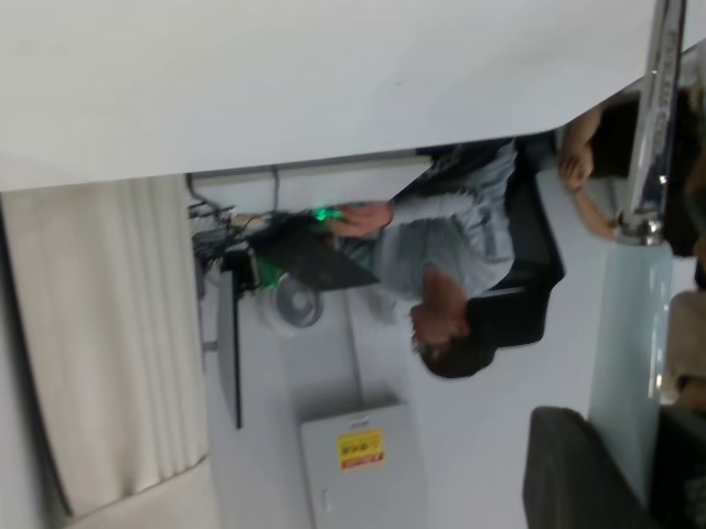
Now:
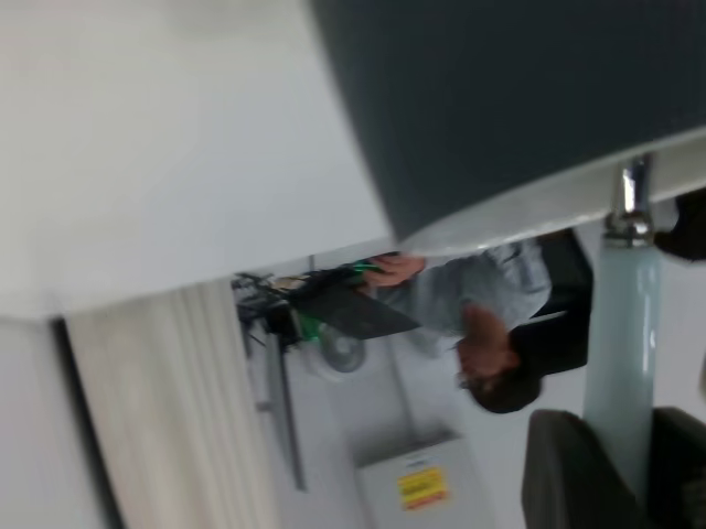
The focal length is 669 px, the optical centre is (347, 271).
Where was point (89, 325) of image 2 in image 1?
[25, 208]
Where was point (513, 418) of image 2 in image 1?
[459, 386]
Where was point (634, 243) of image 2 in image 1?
moved
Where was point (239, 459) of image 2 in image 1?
[175, 371]
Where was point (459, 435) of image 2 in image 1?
[404, 401]
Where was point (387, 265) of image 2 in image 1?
[353, 214]
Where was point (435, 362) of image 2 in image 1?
[390, 328]
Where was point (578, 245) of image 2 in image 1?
[546, 220]
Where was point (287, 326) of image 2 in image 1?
[244, 271]
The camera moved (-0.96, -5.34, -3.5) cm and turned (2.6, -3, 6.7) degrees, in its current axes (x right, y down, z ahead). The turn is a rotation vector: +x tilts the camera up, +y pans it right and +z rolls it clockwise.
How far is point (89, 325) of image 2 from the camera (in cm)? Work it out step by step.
Match in image 1: (25, 208)
Lens distortion: small
Corrected for the turn = (25, 208) rotated by (-2.6, 3, -6.7) degrees = (64, 275)
Shift in y = 275 - 325 = -50 px
Pixels from centre = 275 - 271 = 4 px
Depth = (focal length × move down - pixels from centre × move ahead) / shift = (669 × (-5.34) - 4 × (-3.5)) / (-50) = (-3572.46 - (-14)) / (-50) = -3558.46 / (-50) = 71.2 cm
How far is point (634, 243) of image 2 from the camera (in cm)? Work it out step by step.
Match in image 1: it moved, so can't triangulate
Depth by eye ≈ 11.3 cm
